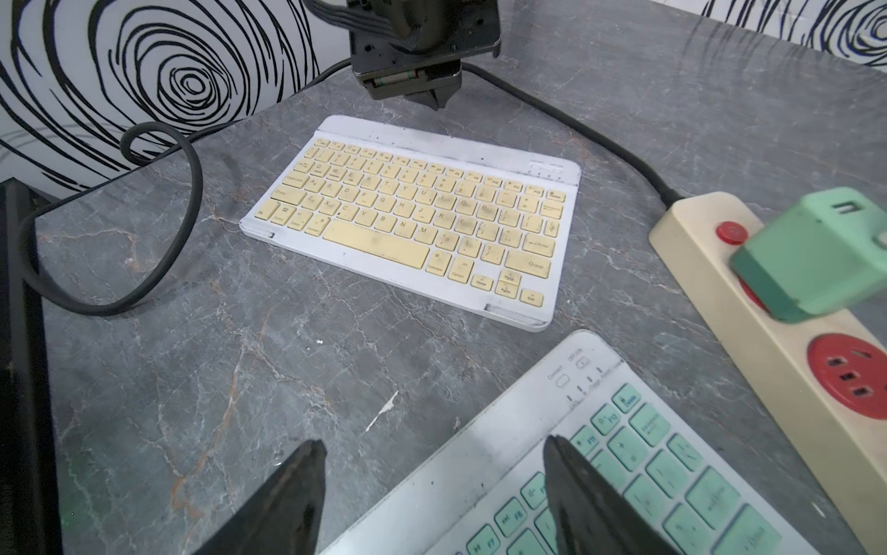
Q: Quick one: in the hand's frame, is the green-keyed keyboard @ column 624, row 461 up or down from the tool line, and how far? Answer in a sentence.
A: Go 5.6 cm down.
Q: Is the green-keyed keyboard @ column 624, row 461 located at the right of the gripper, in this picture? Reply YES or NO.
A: YES.
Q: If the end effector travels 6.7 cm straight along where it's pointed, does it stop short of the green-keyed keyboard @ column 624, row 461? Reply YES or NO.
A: NO.
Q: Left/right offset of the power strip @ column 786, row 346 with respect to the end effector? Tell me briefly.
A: For the power strip @ column 786, row 346: 17.2 cm right.
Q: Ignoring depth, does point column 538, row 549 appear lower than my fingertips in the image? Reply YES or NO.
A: YES.
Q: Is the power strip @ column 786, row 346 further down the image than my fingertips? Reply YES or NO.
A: NO.
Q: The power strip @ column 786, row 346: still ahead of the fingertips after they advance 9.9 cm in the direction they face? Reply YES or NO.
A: NO.
